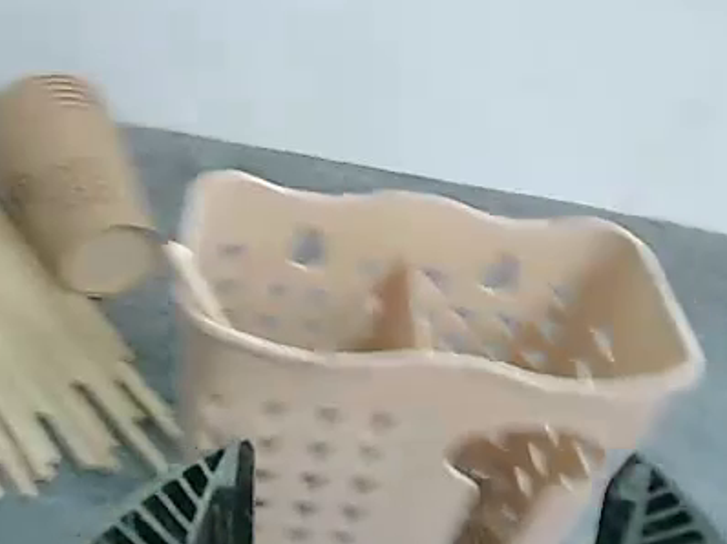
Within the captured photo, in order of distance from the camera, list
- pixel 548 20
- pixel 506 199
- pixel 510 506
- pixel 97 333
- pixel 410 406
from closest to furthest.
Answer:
pixel 410 406, pixel 510 506, pixel 97 333, pixel 548 20, pixel 506 199

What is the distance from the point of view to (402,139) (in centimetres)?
58.8

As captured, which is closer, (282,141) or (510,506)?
(510,506)

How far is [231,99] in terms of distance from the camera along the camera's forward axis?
1.861 feet

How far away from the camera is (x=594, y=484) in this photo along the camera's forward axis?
0.26m

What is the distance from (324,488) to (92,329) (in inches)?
7.47

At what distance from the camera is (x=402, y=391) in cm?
22.8

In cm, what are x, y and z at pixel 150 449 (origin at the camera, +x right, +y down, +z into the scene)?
(-9.3, 7.8, 35.4)

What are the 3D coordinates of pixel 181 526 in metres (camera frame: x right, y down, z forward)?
(-0.023, 0.032, 0.101)

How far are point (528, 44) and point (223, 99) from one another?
0.672ft

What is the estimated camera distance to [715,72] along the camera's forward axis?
0.56 metres

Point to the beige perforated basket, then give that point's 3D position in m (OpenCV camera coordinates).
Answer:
[431, 395], at (0.019, 0.034, 0.230)

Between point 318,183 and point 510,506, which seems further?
point 318,183

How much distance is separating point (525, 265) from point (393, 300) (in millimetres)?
49

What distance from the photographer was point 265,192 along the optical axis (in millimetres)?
284

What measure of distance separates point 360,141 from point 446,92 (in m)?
0.07

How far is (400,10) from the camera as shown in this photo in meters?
0.53

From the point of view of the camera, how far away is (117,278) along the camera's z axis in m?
0.43
